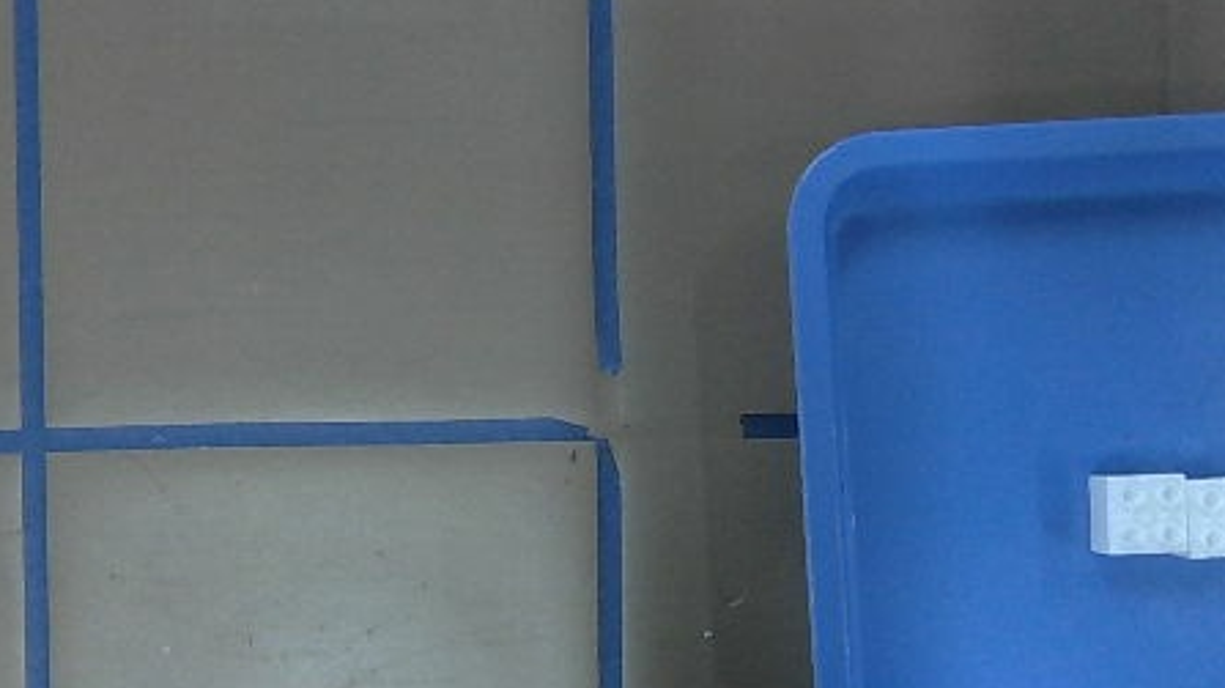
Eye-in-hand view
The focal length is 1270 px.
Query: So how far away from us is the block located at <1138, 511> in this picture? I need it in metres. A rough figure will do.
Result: 0.51 m, roughly.
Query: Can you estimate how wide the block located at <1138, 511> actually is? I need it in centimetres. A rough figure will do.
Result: 4 cm
